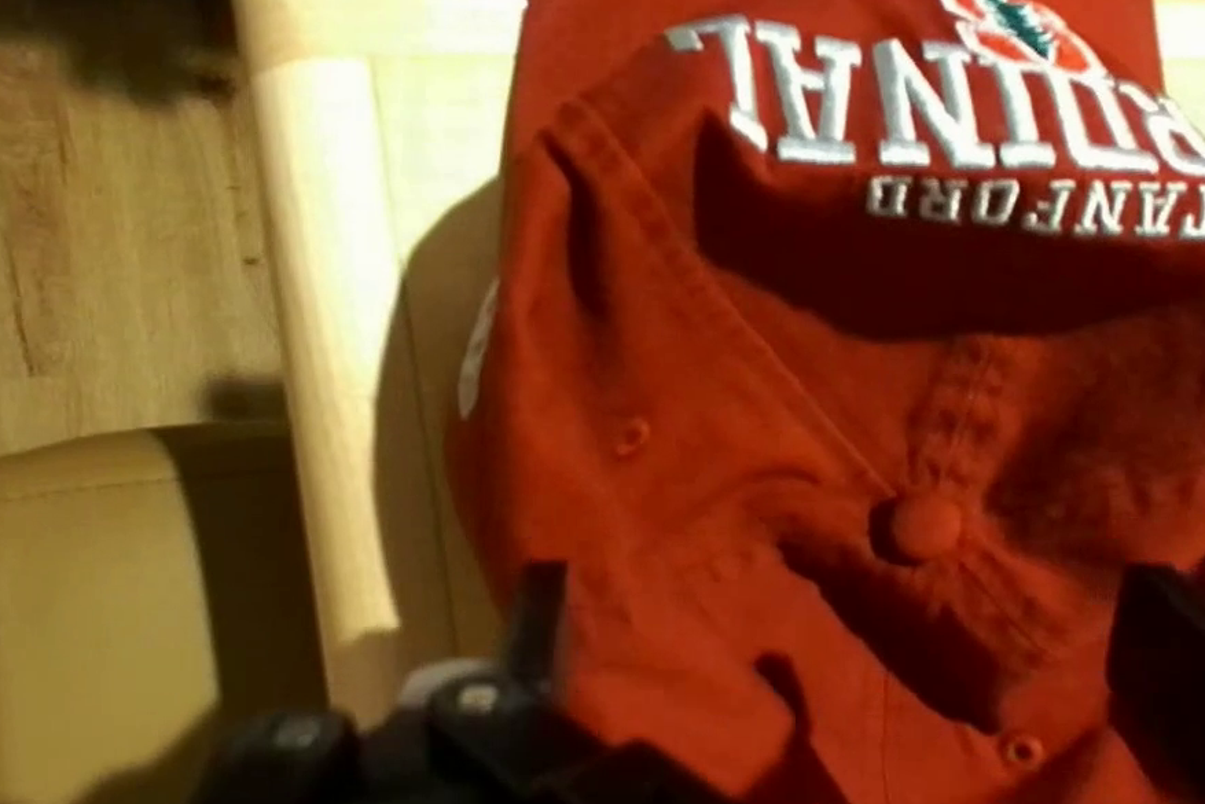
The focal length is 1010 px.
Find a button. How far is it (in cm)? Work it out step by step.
Location: (925, 522)
Opposite edges: (888, 527), (962, 527)
Apparent size = 962 - 888 = 74 px
Actual size ≈ 1.6 cm
Depth = focal length × actual size / apparent size = 1010 × 1.6 / 74 = 21.8 cm
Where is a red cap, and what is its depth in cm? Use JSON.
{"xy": [919, 358], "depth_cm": 20.9}
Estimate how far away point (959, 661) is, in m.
0.21
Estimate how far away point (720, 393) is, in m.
0.20
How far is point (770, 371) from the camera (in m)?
0.20
